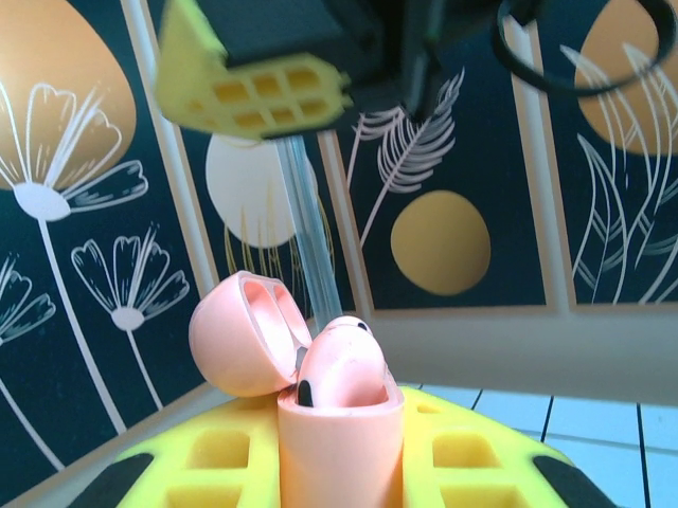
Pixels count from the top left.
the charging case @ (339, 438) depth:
2.4in.
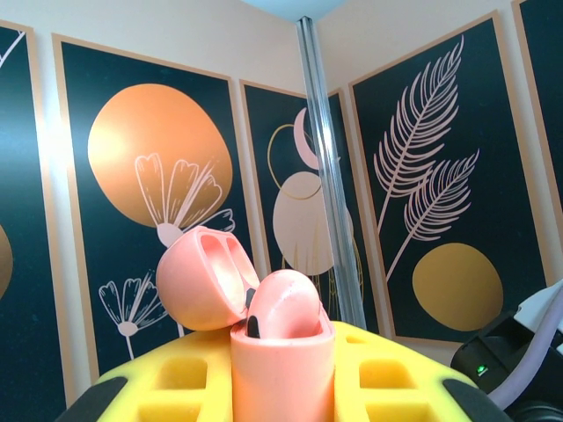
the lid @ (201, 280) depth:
3.1in.
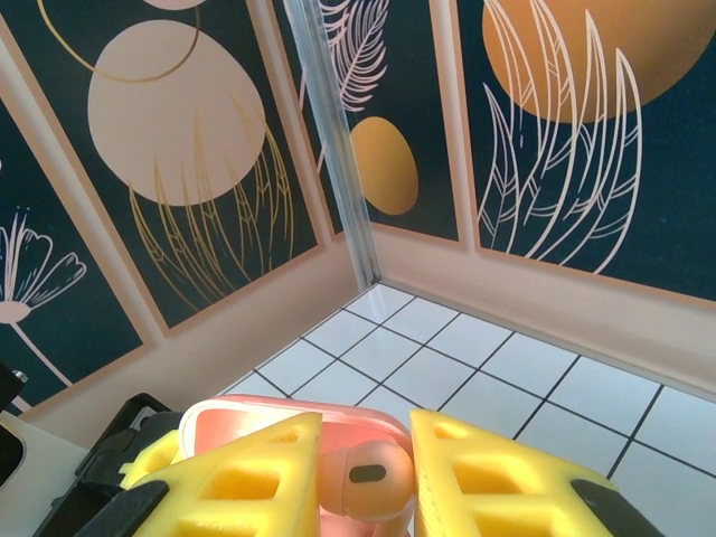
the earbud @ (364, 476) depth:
3.2in.
